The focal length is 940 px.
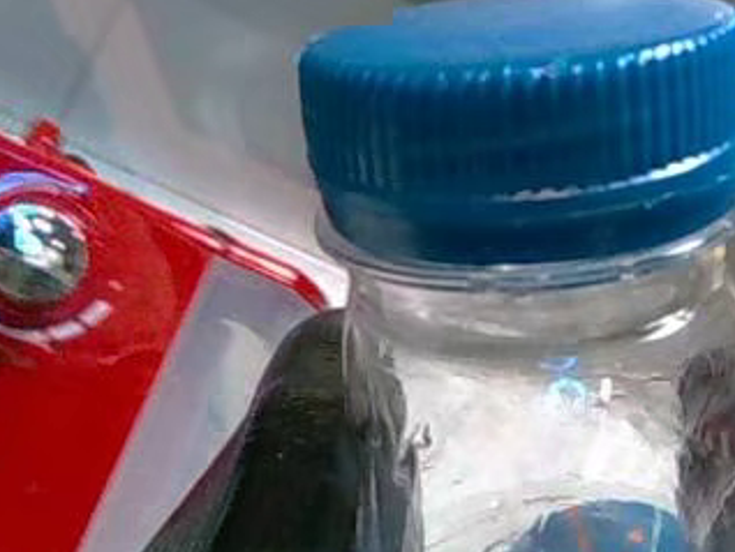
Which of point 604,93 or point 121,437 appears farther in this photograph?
point 121,437

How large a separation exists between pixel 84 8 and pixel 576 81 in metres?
0.700

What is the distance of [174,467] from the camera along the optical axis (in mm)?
465

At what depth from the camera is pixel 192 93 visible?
71.7 centimetres

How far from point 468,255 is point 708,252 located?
0.017m

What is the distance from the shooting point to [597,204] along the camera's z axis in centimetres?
5.9

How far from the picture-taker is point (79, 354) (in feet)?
1.505

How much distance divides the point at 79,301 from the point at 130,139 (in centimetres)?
27.2

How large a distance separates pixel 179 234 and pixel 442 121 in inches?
16.99

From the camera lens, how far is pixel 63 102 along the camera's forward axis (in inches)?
27.34

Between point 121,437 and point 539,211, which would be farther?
point 121,437

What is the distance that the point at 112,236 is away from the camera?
469 millimetres

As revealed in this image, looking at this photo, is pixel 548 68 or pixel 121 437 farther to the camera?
pixel 121 437

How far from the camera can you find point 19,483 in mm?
446

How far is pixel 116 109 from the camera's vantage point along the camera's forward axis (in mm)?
704

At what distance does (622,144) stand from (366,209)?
0.018m

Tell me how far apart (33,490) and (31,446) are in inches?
0.78

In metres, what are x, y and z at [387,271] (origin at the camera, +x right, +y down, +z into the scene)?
(0.002, 0.000, 0.068)

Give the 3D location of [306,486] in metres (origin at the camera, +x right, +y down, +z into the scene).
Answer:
(-0.004, 0.015, 0.067)

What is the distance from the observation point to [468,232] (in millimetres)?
61

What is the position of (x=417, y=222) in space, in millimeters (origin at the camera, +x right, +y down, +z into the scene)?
(3, -4, 62)
